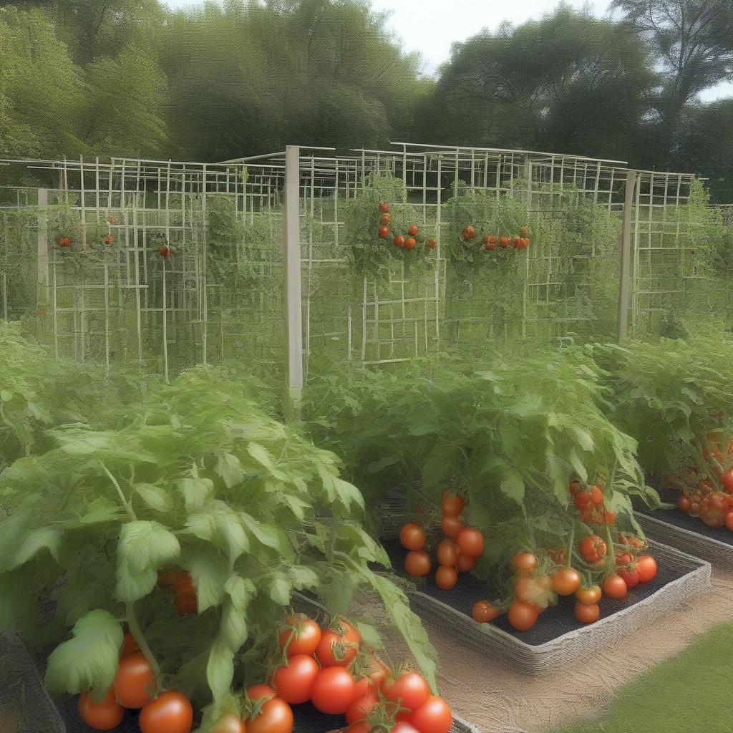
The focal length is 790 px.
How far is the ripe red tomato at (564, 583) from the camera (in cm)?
275.6
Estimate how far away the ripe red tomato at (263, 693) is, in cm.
172.7
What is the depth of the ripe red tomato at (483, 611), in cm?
272.9
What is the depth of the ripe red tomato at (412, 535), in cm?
302.0
